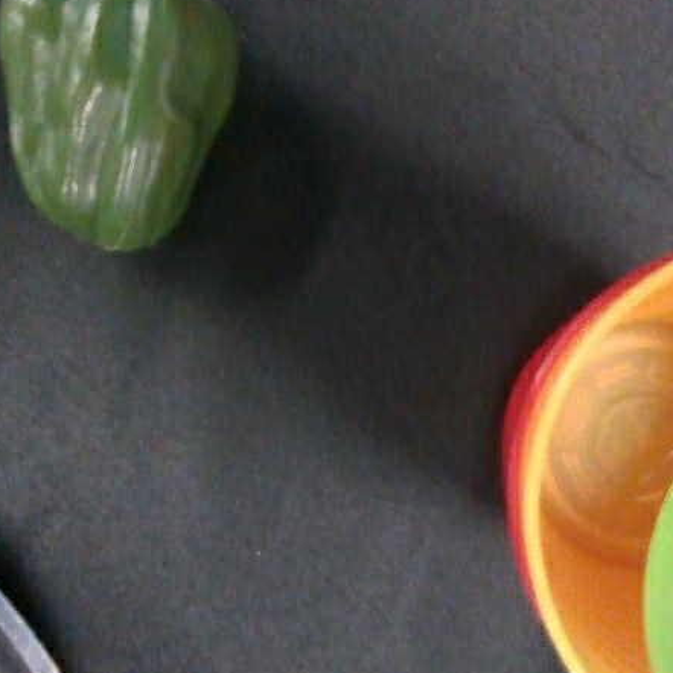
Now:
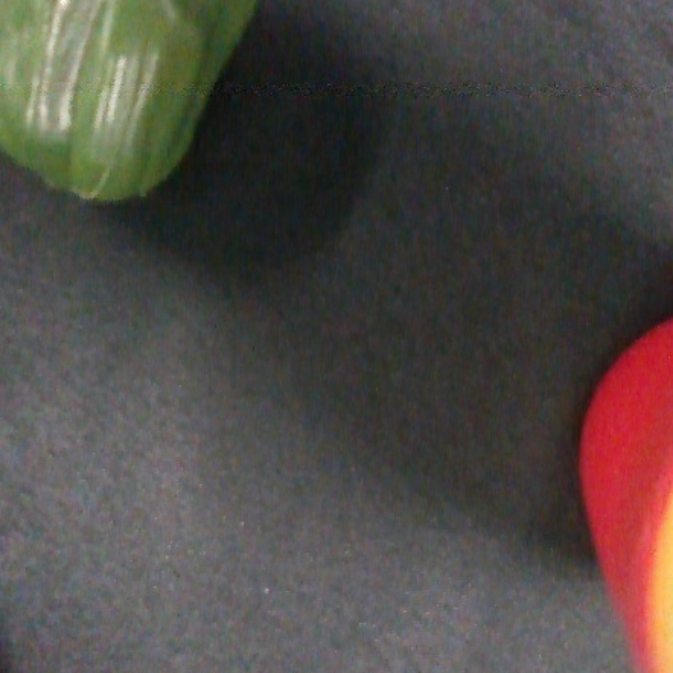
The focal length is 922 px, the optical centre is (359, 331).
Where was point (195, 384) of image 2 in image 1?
[197, 391]
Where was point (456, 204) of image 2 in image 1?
[399, 243]
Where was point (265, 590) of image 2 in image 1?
[258, 553]
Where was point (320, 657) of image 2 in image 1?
[302, 604]
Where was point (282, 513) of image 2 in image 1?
[269, 492]
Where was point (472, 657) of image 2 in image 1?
[422, 600]
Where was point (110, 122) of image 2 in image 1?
[126, 196]
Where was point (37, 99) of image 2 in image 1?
[70, 180]
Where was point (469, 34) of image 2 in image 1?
[405, 109]
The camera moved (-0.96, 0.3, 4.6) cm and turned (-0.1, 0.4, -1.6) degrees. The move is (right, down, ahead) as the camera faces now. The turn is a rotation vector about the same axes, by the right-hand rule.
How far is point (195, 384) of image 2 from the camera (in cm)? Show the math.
Match in image 1: (197, 391)
Lens distortion: small
With the camera's turn undone = (197, 391) rotated by (0.1, -0.4, 1.6) degrees = (189, 385)
Shift in x = 189 - 195 = -6 px, too small to triangulate
Estimated depth ≈ 17.7 cm
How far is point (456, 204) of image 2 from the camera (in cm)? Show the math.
Match in image 1: (399, 243)
Lens distortion: small
With the camera's turn undone = (399, 243) rotated by (0.1, -0.4, 1.6) degrees = (395, 242)
Shift in x = 395 - 456 = -61 px
Pixels from centre = 395 - 359 = 36 px
Depth = (focal length × move right - pixels from centre × move ahead) / shift = (922 × (-0.96) - 36 × 4.6) / (-61) = (-885.12 - 165.6) / (-61) = -1050.72 / (-61) = 17.2 cm
